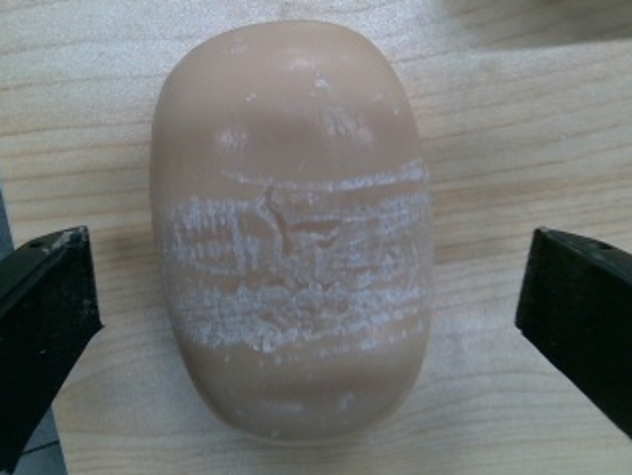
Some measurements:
Operator: Along the viewing direction, how far away is the soap at 292,230? Answer in inches.
Robot: 3.1 inches
Operator: width check, the soap at 292,230 vs 3 inches: is it wider
Reply YES or NO.
Robot: NO
Operator: Tell me how long the soap at 292,230 is, end to end. Answer in inches.
Robot: 3.3 inches
